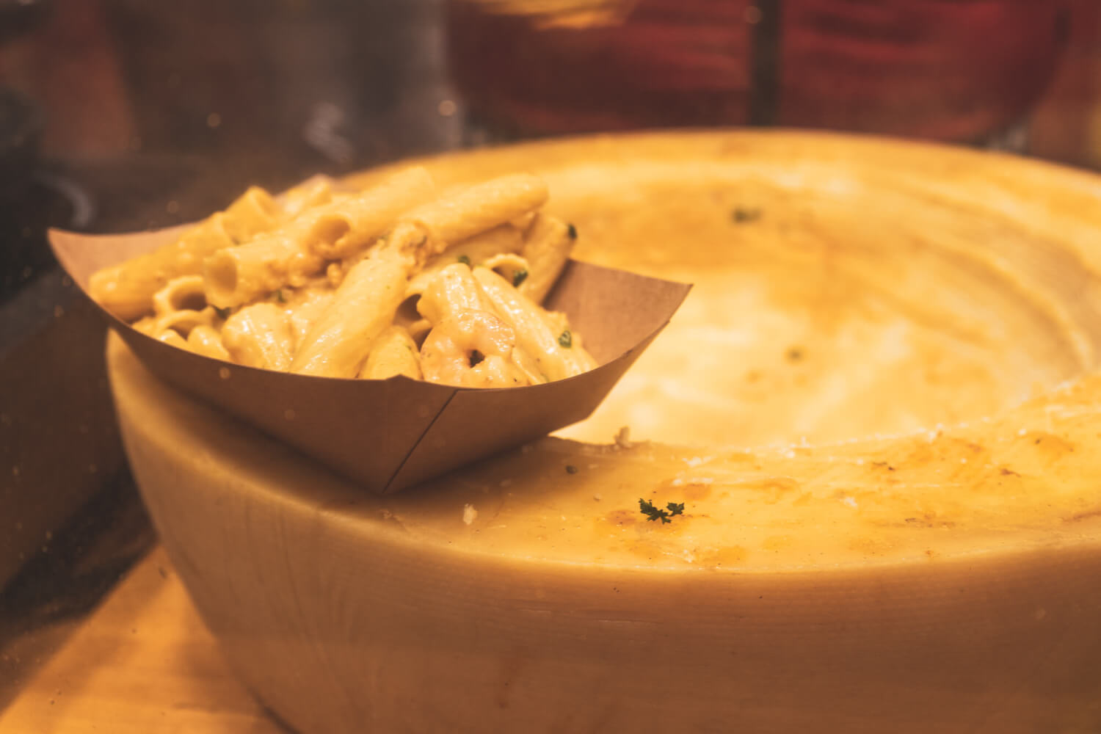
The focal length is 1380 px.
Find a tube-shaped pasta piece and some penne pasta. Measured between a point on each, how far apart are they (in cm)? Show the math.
Tube-shaped pasta piece: pixel (310, 241), depth ≈ 31.5 cm
Penne pasta: pixel (365, 282), depth ≈ 29.6 cm
Difference across the image ≈ 1.8 cm
Depth difference = 31.5 - 29.6 = 1.9 cm
Total distance = √(difference across the image² + depth difference²) = √(1.8² + 1.9²) = 2.6 cm
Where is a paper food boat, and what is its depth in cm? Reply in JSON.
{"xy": [402, 408], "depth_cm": 25.6}
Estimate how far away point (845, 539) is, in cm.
26.6
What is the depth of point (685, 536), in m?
0.268
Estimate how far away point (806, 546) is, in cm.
26.4
